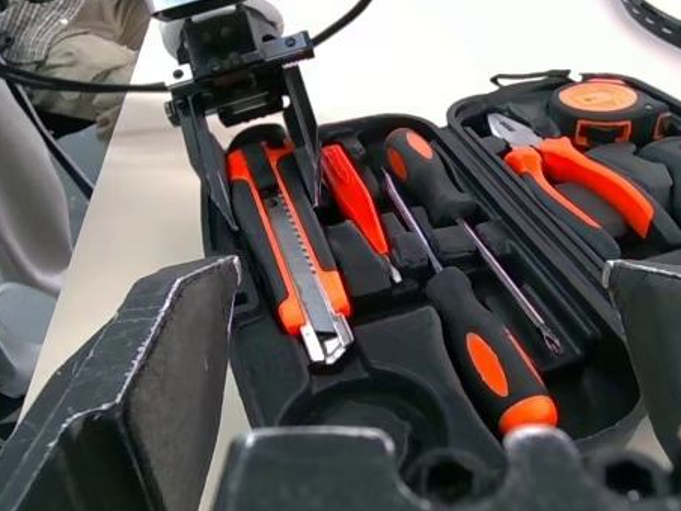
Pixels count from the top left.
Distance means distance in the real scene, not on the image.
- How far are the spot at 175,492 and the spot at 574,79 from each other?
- 386 millimeters
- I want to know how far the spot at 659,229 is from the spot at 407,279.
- 120 millimeters
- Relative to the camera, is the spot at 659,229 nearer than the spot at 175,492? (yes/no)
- no
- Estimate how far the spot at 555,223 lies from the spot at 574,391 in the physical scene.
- 82 millimeters
